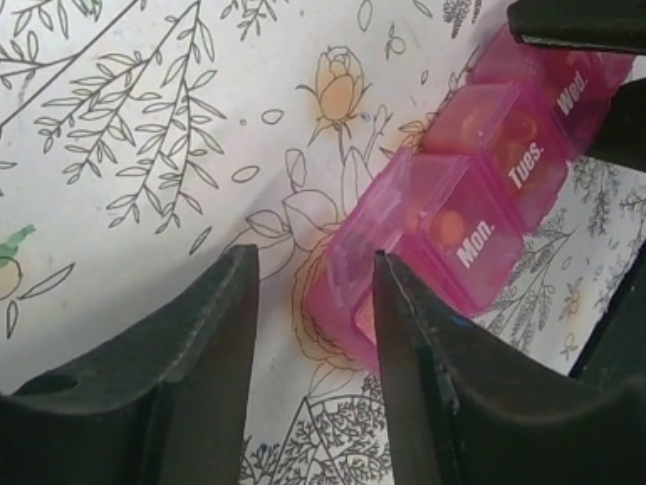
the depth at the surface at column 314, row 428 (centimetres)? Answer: 17.9 centimetres
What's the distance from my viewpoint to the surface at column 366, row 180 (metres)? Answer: 0.178 metres
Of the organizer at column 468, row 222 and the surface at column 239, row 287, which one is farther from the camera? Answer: the organizer at column 468, row 222
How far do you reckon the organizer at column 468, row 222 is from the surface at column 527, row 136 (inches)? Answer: 1.2 inches
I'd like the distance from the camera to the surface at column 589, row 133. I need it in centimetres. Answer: 19.7 centimetres
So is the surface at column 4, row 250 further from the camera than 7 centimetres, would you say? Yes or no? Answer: yes
